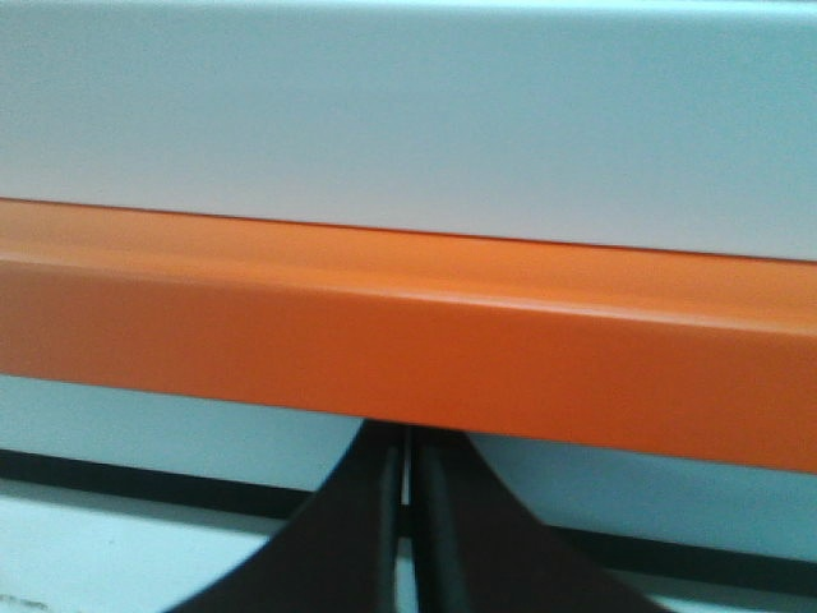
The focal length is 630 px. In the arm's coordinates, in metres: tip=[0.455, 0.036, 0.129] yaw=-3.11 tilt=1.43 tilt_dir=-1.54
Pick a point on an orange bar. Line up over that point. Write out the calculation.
Orange bar: at (409, 333)
Spot straight below the gripper: (410, 443)
Gap right in the image ≈ 0.000 m
Gap up in the image ≈ -0.018 m (as if seen from straight overhead; perspective puts the point's pixel above the landing spot)
Image right, in the arm's axes = (cos(yaw), sin(yaw)) = (cos(-3.11), sin(-3.11)) = (-1.000, -0.032)
Image up, in the arm's axes = (-sin(yaw), cos(yaw)) = (0.032, -1.000)
Move = gap right · image right + gap up · image up = 0.000 · (-1.000, -0.032) + (-0.018) · (0.032, -1.000) = (-0.001, 0.018) m
Target = tip + move = (0.455, 0.036) + (-0.001, 0.018) = (0.454, 0.054) m
Length of the move = √((-0.001)² + 0.018²) = 0.018 m
Lined up before moving (within 0.02 m)? 0.018 < 0.02, so yes
